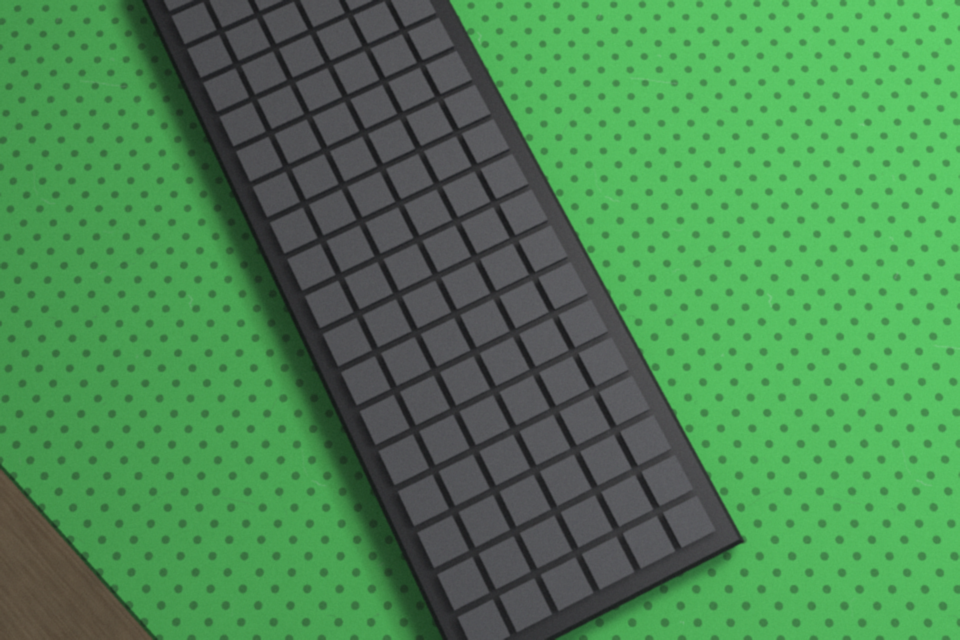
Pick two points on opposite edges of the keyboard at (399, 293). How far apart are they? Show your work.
True span ≈ 12.9 cm
Opposite edges: (303, 343), (563, 209)
Span in pixels = √((563 − 303)² + (343 − 209)²) = 292 px
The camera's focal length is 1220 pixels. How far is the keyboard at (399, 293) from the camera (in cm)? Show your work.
Distance from the camera = focal length × true span ÷ span in pixels = 1220 × 12.9 ÷ 292 = 53.9 cm
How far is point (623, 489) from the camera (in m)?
0.51
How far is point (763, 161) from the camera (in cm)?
56.2
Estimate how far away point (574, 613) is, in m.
0.50
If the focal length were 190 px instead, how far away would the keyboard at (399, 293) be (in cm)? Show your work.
Distance from the camera = focal length × true span ÷ span in pixels = 190 × 12.9 ÷ 292 = 8.4 cm
